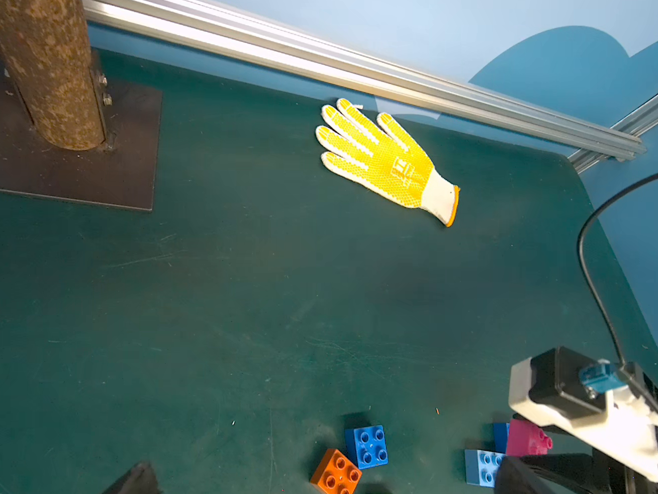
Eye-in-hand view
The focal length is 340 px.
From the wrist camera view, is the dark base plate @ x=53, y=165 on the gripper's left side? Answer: Yes.
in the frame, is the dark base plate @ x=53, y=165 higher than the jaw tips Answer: Yes.
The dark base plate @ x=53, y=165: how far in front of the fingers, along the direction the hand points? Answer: About 23.9 cm.
